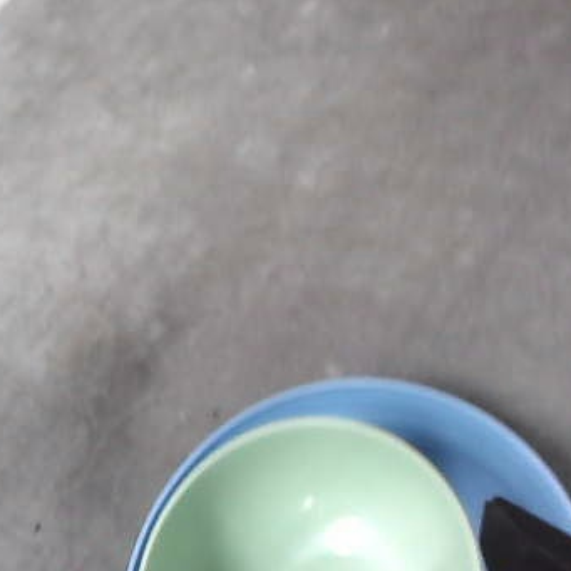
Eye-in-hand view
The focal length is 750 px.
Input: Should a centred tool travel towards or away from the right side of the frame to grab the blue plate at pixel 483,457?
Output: Towards
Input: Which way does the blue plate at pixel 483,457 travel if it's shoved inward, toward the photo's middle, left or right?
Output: Left
